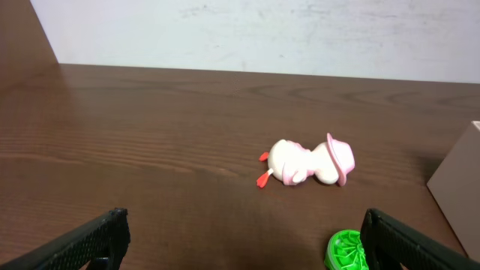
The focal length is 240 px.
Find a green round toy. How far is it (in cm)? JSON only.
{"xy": [346, 252], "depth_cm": 22.0}
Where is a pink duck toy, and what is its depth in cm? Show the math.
Location: (295, 162)
Endpoints: (268, 161), (353, 159)
Size in the image = sqrt((353 - 268)^2 + (161 - 159)^2) = 85 px
True size: about 10.4 cm
Depth = focal length * true size / size in the image = 240 * 10.4 / 85 = 29.4 cm
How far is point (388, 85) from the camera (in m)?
0.554
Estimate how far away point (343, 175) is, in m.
0.293
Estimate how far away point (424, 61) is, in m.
0.530
